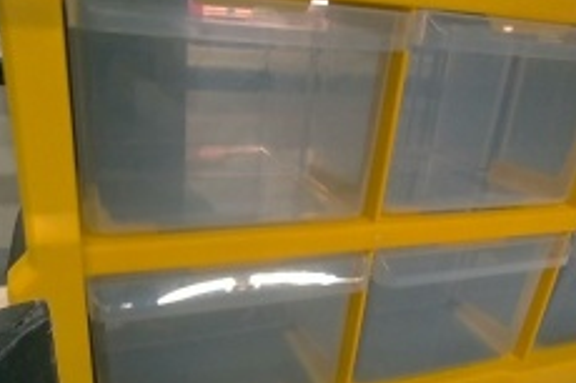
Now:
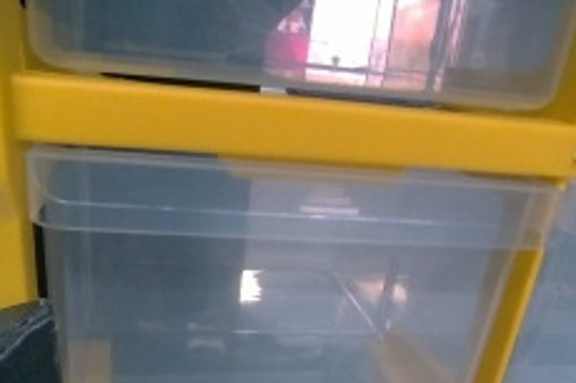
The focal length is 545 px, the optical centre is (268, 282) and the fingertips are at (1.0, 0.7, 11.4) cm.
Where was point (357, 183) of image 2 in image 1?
[280, 5]
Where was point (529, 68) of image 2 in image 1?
out of view
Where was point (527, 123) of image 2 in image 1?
out of view
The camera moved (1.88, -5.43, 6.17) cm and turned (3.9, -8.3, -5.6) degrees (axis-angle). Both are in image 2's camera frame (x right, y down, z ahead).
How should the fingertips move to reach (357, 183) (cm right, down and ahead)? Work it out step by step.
In image 1: (280, 5)
Lens distortion: small
With the camera's turn undone = (280, 5) rotated by (-3.9, 8.3, 5.6) degrees = (383, 52)
Disparity in y = 52 - 183 = -131 px
Pixels from centre = 52 - 282 = -230 px
Depth = (focal length × move down - pixels from centre × move ahead) / disparity = (545 × (-5.43) - (-230) × 6.17) / (-131) = (-2959.35 - (-1419.1)) / (-131) = -1540.25 / (-131) = 11.8 cm
Right of the camera = (x - centre x) × depth / focal length = (357 - 268) × 11.8 / 545 = 1.9 cm
Down from the camera = (y - centre y) × depth / focal length = (183 - 282) × 11.8 / 545 = -2.1 cm
Offset = (right, down, depth) - fingertips = (1.9, -2.1, 11.8) - (1.0, 0.7, 11.4) = (0.9, -2.8, 0.4) cm
Between the fingers? no
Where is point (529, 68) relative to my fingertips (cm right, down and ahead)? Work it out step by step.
In image 1: out of view, so can't triangulate
Depth by eye ≈ 12.0 cm
Right of the camera = (x - centre x) × depth / focal length = (529 - 268) × 12.0 / 545 = 5.7 cm
Down from the camera = (y - centre y) × depth / focal length = (68 - 282) × 12.0 / 545 = -4.7 cm
Offset = (right, down, depth) - fingertips = (5.7, -4.7, 12.0) - (1.0, 0.7, 11.4) = (4.7, -5.4, 0.6) cm
Between the fingers? no
